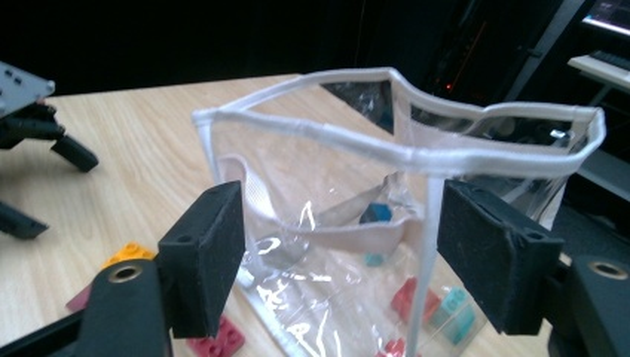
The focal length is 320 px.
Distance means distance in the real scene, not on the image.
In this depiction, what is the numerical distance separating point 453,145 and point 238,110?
0.678ft

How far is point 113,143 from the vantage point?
0.397 meters

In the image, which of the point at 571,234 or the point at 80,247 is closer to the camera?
the point at 80,247

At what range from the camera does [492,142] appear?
30.3 cm

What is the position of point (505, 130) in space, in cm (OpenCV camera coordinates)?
(17.0, -4.3, 28.6)

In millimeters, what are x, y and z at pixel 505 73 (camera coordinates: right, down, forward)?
(867, -475, 1454)

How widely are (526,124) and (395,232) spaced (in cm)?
20.1

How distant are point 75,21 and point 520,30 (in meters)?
1.746

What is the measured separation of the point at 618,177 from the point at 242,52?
1.876 meters

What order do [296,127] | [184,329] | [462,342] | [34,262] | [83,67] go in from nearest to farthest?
1. [184,329]
2. [296,127]
3. [34,262]
4. [462,342]
5. [83,67]

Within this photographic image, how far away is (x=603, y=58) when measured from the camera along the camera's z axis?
132.4cm

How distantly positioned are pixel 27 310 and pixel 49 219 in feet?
0.298

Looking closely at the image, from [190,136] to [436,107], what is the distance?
0.326 metres

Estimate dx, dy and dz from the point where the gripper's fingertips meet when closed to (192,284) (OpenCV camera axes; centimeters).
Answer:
(-3.3, 1.5, -4.8)

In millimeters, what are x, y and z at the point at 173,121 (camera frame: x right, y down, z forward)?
(-202, -82, 461)

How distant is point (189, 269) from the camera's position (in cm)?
6.4

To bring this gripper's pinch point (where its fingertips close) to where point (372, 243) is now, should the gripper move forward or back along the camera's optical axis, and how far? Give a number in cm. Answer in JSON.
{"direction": "forward", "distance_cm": 6.0}

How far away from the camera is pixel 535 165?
149 mm

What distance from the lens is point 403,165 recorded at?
147mm

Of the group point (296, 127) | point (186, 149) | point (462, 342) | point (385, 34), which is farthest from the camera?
point (385, 34)

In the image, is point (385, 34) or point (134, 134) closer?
point (134, 134)

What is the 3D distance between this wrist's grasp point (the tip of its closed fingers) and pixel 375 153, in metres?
0.053

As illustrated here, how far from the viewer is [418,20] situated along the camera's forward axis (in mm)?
1406

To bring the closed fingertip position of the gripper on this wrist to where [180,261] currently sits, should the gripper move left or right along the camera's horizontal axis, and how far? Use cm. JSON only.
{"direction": "left", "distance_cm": 3.5}

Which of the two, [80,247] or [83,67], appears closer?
[80,247]

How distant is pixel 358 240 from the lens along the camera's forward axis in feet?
0.567

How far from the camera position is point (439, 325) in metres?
0.302
